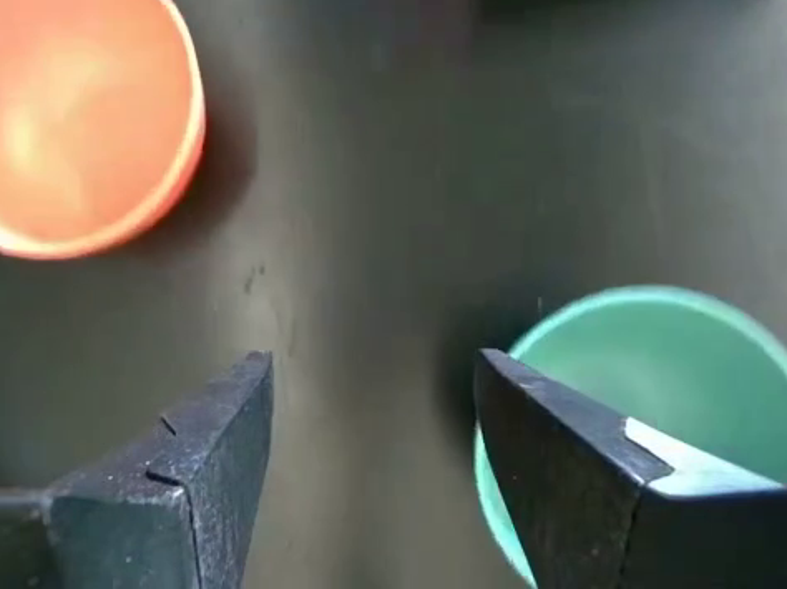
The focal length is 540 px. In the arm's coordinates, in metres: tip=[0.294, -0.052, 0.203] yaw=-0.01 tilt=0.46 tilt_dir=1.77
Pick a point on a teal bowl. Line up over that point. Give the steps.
Teal bowl: pixel (679, 382)
Where the gripper would land: (391, 352)
Gap right in the image ≈ 0.152 m
Gap up in the image ≈ -0.013 m
Image right, in the arm's axes = (cos(yaw), sin(yaw)) = (cos(-0.01), sin(-0.01)) = (1.000, -0.010)
Image up, in the arm's axes = (-sin(yaw), cos(yaw)) = (0.010, 1.000)
Move = gap right * image right + gap up * image up = 0.152 * (1.000, -0.010) + (-0.013) * (0.010, 1.000) = (0.152, -0.015) m
Target = tip + move = (0.294, -0.052) + (0.152, -0.015) = (0.446, -0.067) m
Length of the move = sqrt(0.152^2 + (-0.015)^2) = 0.153 m
Already lined up (within 0.02 m)? 0.153 >= 0.02, so no
